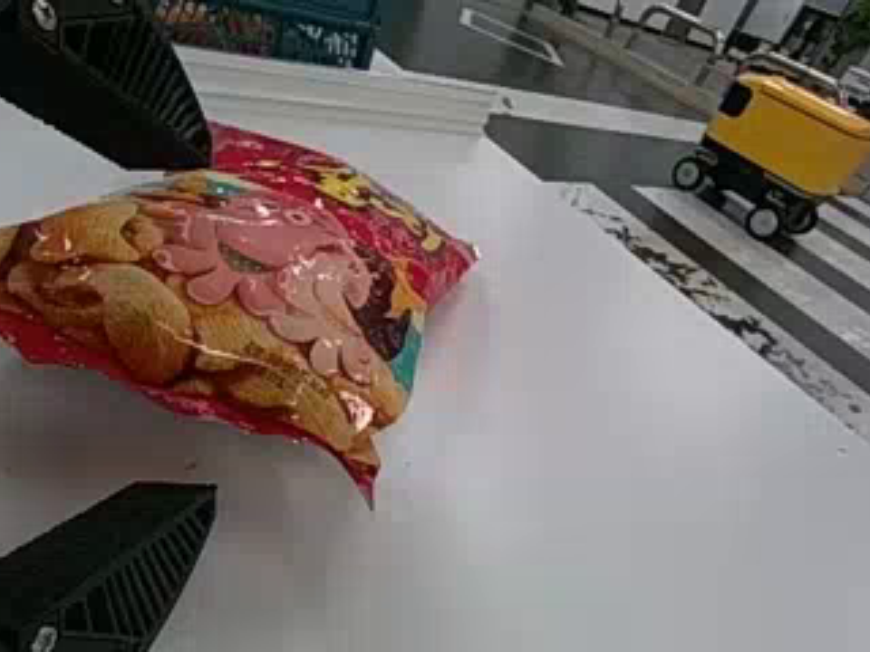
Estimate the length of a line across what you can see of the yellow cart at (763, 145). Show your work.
Real size ≈ 73.8 cm
Edges: (718, 114), (832, 194)
Size in the image = √((832 − 718)² + (194 − 114)²) = 139 px
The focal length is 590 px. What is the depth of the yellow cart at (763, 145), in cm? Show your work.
Depth = focal length × real size / size in the image = 590 × 73.8 / 139 = 313.3 cm
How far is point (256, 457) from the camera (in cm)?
22.2
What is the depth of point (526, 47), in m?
5.794
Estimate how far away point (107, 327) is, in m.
0.165
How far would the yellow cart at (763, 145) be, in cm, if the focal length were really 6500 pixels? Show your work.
Depth = focal length × real size / size in the image = 6500 × 73.8 / 139 = 3451.1 cm
